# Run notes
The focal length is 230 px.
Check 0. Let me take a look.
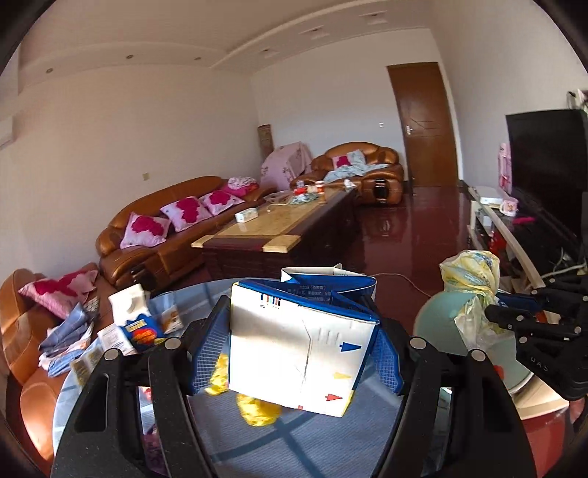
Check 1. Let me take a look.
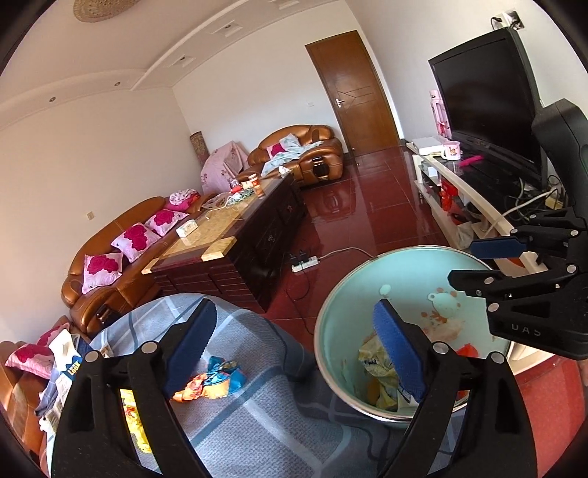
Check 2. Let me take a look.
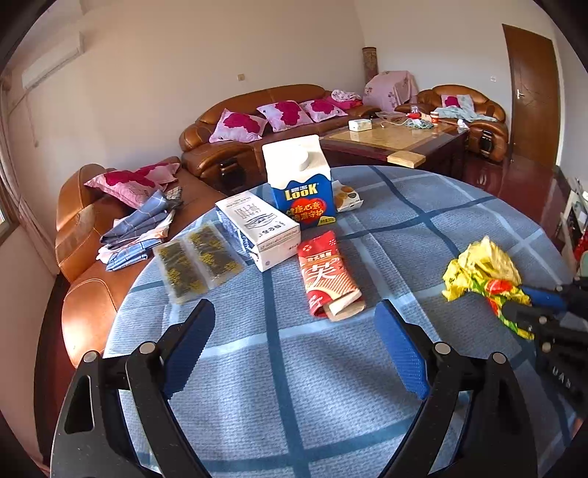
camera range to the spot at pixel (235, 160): 5.3 feet
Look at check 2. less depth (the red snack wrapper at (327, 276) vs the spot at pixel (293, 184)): The red snack wrapper at (327, 276)
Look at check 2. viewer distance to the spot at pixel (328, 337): 0.5 feet
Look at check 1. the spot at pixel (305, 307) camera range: 3.6 feet
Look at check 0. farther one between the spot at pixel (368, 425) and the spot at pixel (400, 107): The spot at pixel (400, 107)
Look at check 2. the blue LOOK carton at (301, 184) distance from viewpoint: 0.8 feet
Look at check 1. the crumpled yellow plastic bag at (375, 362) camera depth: 0.9 feet
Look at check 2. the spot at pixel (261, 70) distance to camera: 7.1 feet
